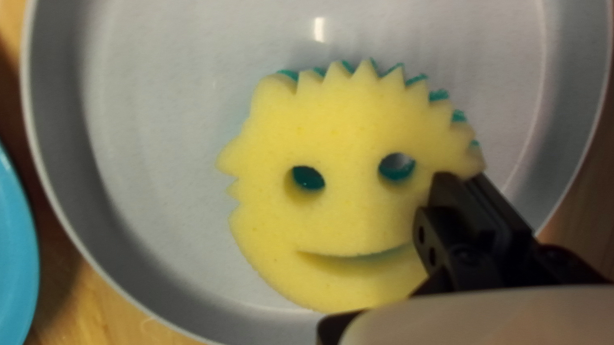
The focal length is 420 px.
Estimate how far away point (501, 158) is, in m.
0.228
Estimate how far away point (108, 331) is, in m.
0.227
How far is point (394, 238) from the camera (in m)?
0.160
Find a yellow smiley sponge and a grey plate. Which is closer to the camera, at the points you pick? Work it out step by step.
Yellow smiley sponge: at (347, 214), depth ≈ 15.8 cm
Grey plate: at (140, 143), depth ≈ 18.4 cm
Depths: 15.8 < 18.4
Closer: yellow smiley sponge
